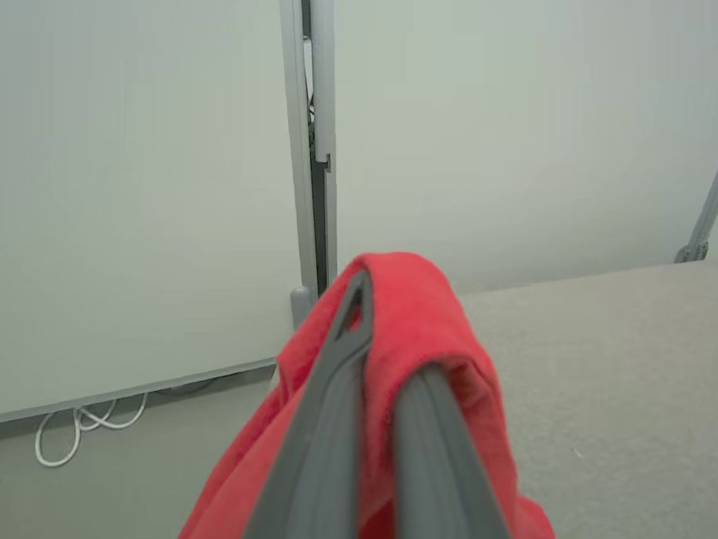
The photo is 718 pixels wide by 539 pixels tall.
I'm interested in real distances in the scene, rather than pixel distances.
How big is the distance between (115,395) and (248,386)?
10.01 inches

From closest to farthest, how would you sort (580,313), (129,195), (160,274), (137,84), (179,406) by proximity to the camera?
(580,313)
(137,84)
(129,195)
(160,274)
(179,406)

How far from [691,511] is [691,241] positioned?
1088mm

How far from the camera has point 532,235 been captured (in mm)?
867

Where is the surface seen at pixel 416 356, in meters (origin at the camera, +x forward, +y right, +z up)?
(0.065, 0.010, -0.015)

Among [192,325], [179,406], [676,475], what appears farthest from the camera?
[179,406]

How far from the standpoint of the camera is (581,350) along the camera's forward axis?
0.40 meters

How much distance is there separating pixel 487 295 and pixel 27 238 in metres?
0.69

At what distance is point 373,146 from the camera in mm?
677

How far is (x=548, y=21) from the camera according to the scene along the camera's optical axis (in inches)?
25.25

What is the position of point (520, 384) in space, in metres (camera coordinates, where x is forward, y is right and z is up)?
(0.363, 0.157, -0.112)

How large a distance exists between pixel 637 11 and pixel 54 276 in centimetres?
114.3

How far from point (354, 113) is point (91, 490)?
783 millimetres

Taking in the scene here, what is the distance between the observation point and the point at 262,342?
806 millimetres

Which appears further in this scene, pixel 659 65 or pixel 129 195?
pixel 659 65

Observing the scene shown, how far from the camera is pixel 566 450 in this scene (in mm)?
297

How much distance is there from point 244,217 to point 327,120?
221mm

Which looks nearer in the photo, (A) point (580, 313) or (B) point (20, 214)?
(A) point (580, 313)

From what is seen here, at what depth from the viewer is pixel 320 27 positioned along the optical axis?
1.874 ft

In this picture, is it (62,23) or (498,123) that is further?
(498,123)

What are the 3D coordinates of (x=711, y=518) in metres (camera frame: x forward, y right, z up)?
(0.242, 0.247, -0.175)

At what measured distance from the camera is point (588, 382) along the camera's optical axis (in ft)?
1.18

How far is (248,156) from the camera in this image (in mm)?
629
